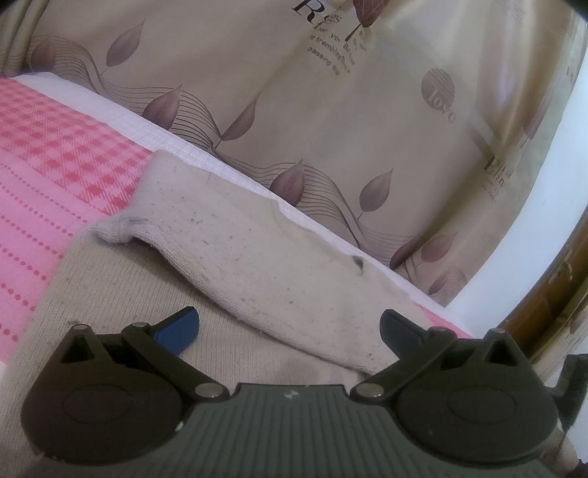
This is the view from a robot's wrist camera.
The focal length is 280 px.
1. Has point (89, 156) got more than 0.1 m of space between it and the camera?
yes
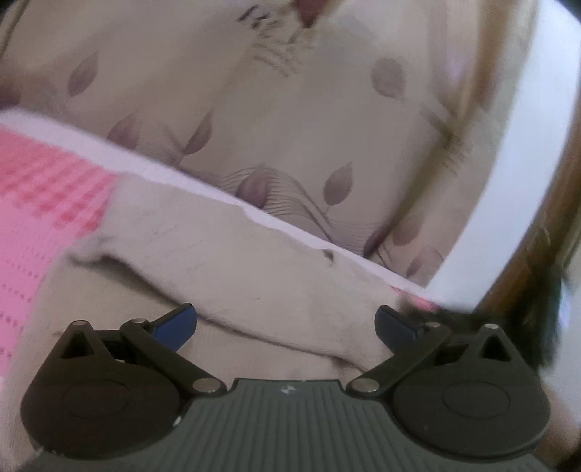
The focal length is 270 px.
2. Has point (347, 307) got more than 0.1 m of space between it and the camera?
yes
